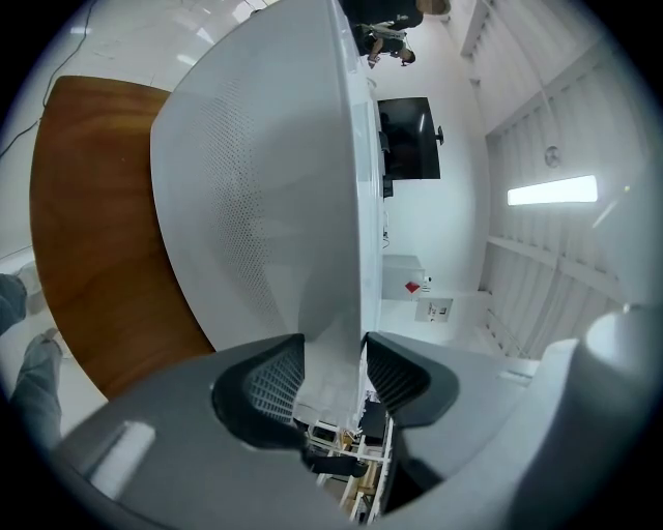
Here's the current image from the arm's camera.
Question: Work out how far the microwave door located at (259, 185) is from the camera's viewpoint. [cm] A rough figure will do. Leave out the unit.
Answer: 7

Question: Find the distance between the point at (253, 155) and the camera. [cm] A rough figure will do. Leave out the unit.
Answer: 6

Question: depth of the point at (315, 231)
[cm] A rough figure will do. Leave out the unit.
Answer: 7

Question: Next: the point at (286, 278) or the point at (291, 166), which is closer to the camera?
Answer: point at (291, 166)

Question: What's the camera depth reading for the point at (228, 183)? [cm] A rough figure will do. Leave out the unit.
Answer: 7

